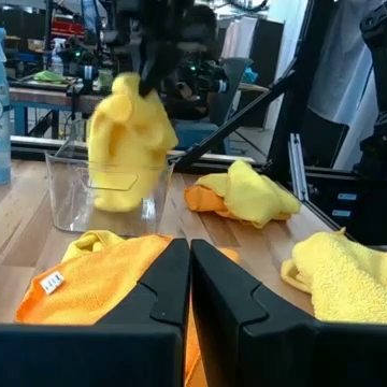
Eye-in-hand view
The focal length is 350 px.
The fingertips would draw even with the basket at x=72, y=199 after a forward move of 34 cm.
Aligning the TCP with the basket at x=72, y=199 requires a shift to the left.
